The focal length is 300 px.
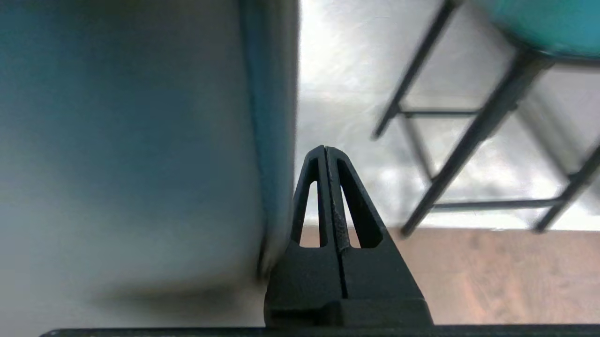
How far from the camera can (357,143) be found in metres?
1.054

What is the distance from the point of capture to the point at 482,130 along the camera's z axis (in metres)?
0.581

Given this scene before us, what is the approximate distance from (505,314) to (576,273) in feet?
0.855

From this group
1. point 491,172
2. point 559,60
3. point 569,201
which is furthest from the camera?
point 491,172

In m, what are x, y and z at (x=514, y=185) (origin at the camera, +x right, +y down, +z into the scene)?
(0.699, 0.055, 0.983)

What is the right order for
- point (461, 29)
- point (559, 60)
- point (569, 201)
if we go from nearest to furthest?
point (559, 60) < point (569, 201) < point (461, 29)

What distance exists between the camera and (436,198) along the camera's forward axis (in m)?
0.726

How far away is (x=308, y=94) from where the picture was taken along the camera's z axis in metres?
1.196

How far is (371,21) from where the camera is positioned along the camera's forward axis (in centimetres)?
157.7

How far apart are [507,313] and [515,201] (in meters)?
0.277

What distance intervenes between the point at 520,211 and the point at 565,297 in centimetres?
25.0

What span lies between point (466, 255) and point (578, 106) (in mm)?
675

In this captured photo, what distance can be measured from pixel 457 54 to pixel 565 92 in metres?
0.506

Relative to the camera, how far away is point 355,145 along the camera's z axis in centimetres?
105.0

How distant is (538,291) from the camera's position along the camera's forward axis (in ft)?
2.549

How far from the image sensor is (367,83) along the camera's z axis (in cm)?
126.4

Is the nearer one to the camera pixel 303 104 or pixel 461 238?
pixel 461 238

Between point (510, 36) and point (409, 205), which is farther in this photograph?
point (409, 205)

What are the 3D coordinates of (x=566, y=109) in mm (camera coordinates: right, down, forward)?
(928, -206, 1049)

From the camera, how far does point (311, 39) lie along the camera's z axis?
1440 millimetres

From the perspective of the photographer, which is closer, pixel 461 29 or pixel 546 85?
pixel 546 85

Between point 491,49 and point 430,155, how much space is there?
2.766ft

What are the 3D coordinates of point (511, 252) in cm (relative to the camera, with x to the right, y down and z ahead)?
(58.8, 23.3, 83.8)
